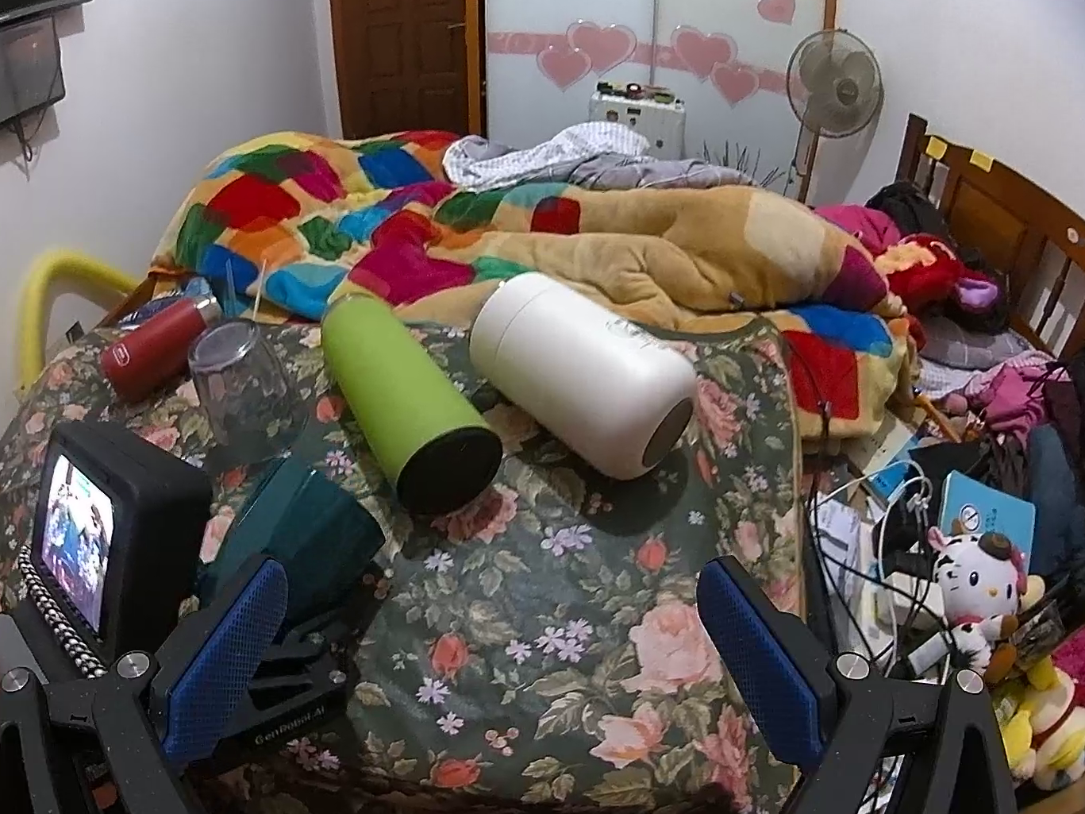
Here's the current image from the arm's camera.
[request] What's the green cup at (433, 445)'s width? (Unit: centimetres)
[reply] ~5.7 cm
[request] Which one's nearer, the patchwork quilt at (293, 216) or the green cup at (433, 445)?
[reply] the green cup
